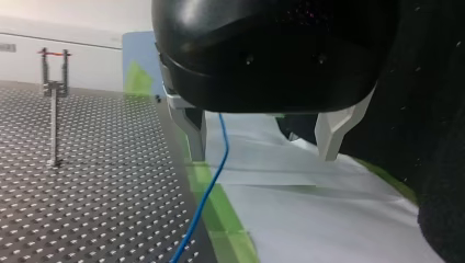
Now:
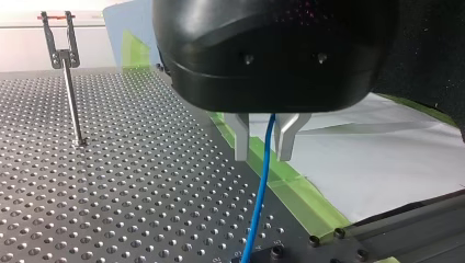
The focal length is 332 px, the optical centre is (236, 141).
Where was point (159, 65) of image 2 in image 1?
[158, 96]
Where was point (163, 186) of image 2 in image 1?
[113, 219]
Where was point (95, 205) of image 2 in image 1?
[45, 227]
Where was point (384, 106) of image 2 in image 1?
[355, 173]
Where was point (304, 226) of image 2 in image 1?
out of view
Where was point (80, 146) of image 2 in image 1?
[53, 167]
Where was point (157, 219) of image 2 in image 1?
[94, 251]
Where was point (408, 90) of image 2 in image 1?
[383, 160]
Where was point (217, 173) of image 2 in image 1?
[168, 214]
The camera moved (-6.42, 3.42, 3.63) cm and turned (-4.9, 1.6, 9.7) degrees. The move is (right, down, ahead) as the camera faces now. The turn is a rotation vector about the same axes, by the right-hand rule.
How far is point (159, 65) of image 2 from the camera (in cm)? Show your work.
Same point in image 1: (158, 96)
Lens distortion: small
With the camera's turn undone = (158, 96) rotated by (4.9, -1.6, -9.7) degrees = (138, 81)
Disparity in x = 138 - 159 = -21 px
Pixels from centre = 138 - 236 = -98 px
Depth = (focal length * move right - pixels from centre * move ahead) / disparity = (332 * (-6.42) - (-98) * 3.63) / (-21) = (-2131.44 - (-355.74)) / (-21) = -1775.7 / (-21) = 84.6 cm
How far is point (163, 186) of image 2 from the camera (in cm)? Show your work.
Same point in image 1: (113, 219)
Lens distortion: small
With the camera's turn undone = (113, 219) rotated by (4.9, -1.6, -9.7) degrees = (117, 210)
Disparity in x = 117 - 163 = -46 px
Pixels from centre = 117 - 236 = -119 px
Depth = (focal length * move right - pixels from centre * move ahead) / disparity = (332 * (-6.42) - (-119) * 3.63) / (-46) = (-2131.44 - (-431.97)) / (-46) = -1699.47 / (-46) = 36.9 cm
